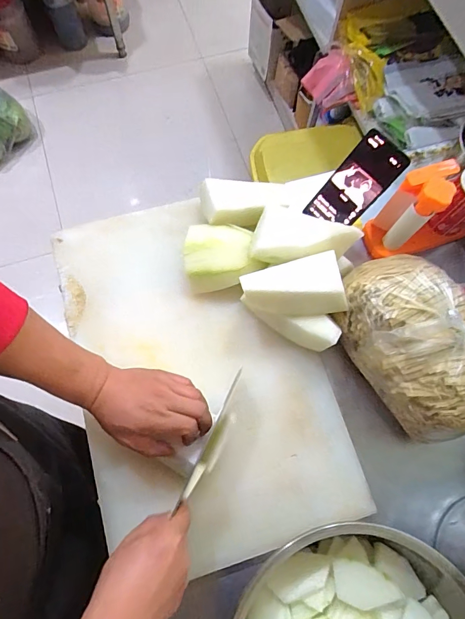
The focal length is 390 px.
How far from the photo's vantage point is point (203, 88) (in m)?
1.704

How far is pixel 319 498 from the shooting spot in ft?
1.703

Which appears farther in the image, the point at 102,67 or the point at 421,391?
the point at 102,67

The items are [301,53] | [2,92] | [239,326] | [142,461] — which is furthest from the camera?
[2,92]

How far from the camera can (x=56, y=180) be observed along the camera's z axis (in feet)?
6.093

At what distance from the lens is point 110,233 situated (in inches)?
24.24

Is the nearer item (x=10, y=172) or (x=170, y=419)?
(x=170, y=419)

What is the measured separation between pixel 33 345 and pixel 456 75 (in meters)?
1.127

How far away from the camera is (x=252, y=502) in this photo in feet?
1.707

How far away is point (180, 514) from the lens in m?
0.430

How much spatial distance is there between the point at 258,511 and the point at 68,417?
492 mm

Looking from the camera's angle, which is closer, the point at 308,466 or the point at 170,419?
the point at 170,419

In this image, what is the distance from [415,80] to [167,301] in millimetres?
888

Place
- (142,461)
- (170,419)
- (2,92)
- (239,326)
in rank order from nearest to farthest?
(170,419) → (142,461) → (239,326) → (2,92)

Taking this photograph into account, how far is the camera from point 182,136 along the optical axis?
5.965ft

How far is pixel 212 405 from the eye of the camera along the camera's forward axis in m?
0.550

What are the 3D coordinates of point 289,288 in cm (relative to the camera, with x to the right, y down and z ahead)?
(7.6, -2.8, 51.2)

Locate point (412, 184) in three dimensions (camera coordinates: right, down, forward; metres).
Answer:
(0.241, -0.168, 0.518)

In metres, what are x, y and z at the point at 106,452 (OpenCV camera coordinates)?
(-0.170, 0.193, 0.522)

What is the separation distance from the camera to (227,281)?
1.868 feet

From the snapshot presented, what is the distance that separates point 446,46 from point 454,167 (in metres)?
0.690

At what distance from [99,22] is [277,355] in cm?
184.5

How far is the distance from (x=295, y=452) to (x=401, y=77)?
0.969 metres
